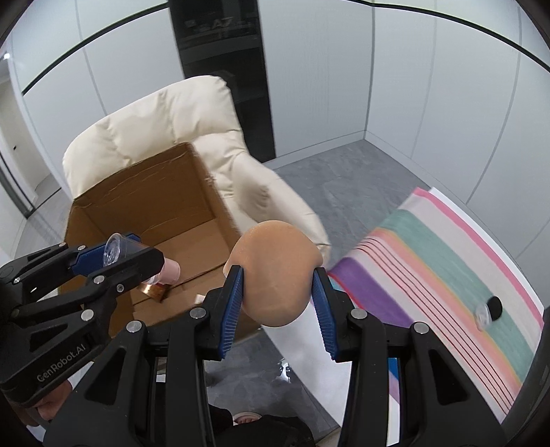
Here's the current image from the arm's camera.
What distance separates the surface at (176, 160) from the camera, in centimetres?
36.0
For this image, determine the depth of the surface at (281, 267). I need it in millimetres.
116
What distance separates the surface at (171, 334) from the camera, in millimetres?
63
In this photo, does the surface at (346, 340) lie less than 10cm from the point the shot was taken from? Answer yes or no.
yes
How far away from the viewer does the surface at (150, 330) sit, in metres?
0.068
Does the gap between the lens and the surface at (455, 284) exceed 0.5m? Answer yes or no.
no
